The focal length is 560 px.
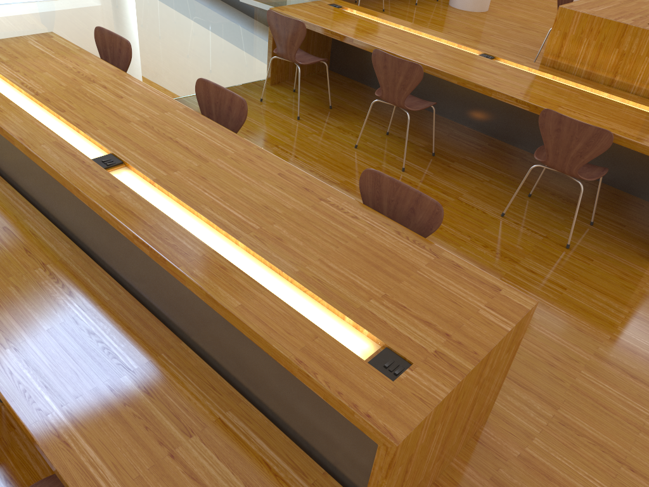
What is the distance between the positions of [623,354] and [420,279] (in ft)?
4.22

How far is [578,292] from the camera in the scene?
2.83 metres

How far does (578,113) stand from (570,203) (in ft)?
2.08

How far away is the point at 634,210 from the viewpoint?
3.58 meters

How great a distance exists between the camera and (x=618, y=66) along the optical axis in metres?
3.55

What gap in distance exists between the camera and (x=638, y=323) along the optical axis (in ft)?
8.80

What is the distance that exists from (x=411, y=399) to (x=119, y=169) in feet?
4.83

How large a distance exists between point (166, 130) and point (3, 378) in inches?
48.1

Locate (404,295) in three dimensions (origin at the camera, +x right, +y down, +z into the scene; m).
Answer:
(0.25, 0.16, 1.74)

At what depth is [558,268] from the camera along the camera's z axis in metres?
2.98

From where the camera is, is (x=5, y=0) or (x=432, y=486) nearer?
(x=432, y=486)

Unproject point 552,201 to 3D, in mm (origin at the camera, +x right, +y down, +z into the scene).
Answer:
(1442, -263, 3556)

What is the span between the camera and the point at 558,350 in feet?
8.14

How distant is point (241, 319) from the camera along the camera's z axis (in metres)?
1.59

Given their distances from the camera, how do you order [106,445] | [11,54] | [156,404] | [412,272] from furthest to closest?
[11,54]
[412,272]
[156,404]
[106,445]

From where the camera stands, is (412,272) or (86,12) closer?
(412,272)

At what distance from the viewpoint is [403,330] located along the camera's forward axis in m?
1.62

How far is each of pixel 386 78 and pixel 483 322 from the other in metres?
2.22

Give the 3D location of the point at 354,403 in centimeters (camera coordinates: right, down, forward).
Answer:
(7, 40, 139)

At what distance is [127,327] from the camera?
1940 mm

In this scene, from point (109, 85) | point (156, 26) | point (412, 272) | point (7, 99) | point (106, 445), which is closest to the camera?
point (106, 445)

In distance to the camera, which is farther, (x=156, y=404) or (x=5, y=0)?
(x=5, y=0)

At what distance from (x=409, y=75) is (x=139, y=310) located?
2.19m
